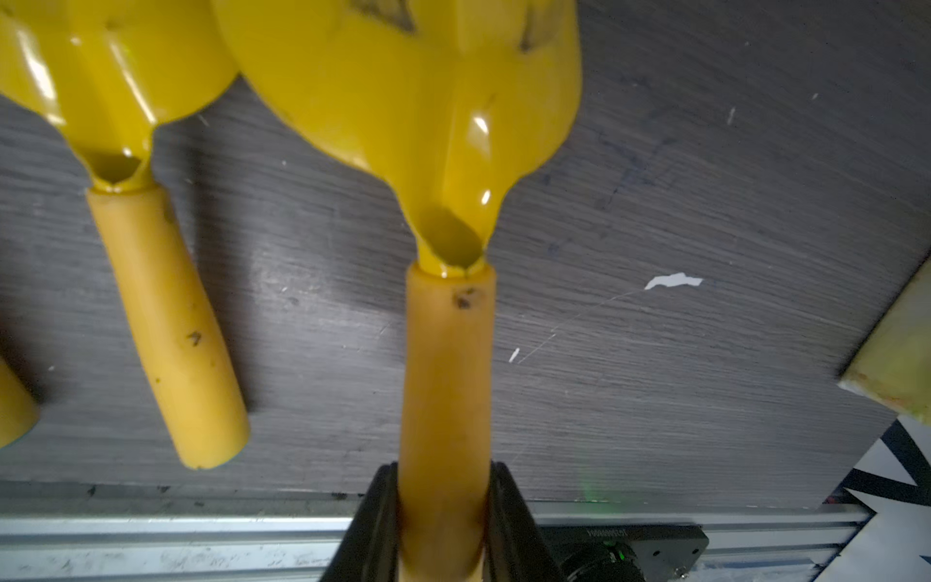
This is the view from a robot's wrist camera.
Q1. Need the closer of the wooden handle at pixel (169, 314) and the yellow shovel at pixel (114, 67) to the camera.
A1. The yellow shovel

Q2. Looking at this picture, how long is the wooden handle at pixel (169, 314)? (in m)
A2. 0.095 m

